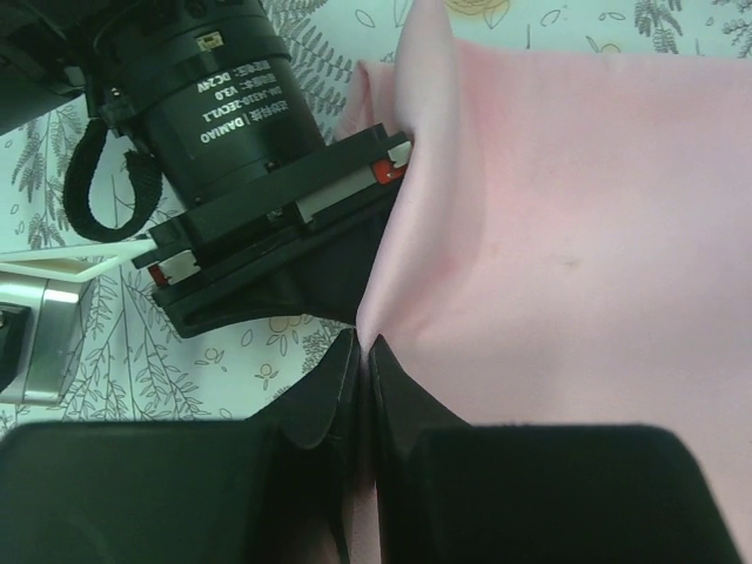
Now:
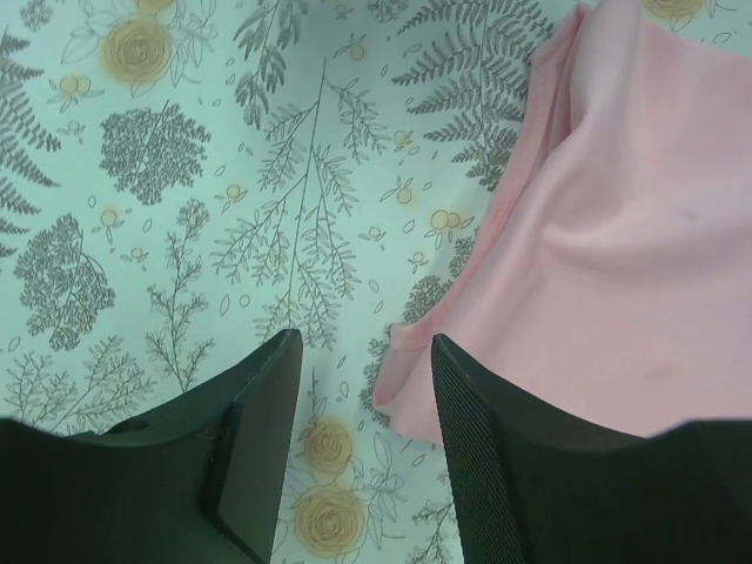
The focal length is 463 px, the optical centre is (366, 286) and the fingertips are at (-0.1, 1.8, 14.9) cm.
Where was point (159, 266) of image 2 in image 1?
out of view
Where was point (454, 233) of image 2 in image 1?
[298, 331]
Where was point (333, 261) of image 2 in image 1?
[175, 398]
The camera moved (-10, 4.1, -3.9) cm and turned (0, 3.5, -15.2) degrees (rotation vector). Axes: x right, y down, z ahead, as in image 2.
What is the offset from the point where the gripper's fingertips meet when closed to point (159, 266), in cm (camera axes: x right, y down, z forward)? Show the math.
Same point in image 1: out of view, so can't triangulate
Depth by eye ~ 25.8 cm
Right of the camera ~ -11.7 cm
Down from the camera ~ -1.1 cm
Offset = (right, down, depth) - fingertips = (-11.7, -1.1, 25.8) - (-0.1, 1.8, 14.9) = (-11.6, -2.9, 10.9) cm
Between the fingers? no
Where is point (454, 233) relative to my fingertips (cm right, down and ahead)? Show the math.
Same point in image 1: (298, 331)
Lens distortion: small
With the camera's turn undone = (298, 331) rotated by (0, -3.5, 15.2) degrees = (260, 308)
Parallax in x = 260 - 454 = -194 px
Pixels from centre = 260 - 366 = -106 px
Depth = (focal length * move right - pixels from centre * move ahead) / parallax = (463 * (-10) - (-106) * (-3.9)) / (-194) = (-4630 - 413.4) / (-194) = -5043.4 / (-194) = 26.0 cm
Right of the camera = (x - centre x) * depth / focal length = (454 - 366) * 26.0 / 463 = 4.9 cm
Down from the camera = (y - centre y) * depth / focal length = (233 - 286) * 26.0 / 463 = -3.0 cm
Offset = (right, down, depth) - fingertips = (4.9, -3.0, 26.0) - (-0.1, 1.8, 14.9) = (5.0, -4.8, 11.1) cm
Between the fingers? no
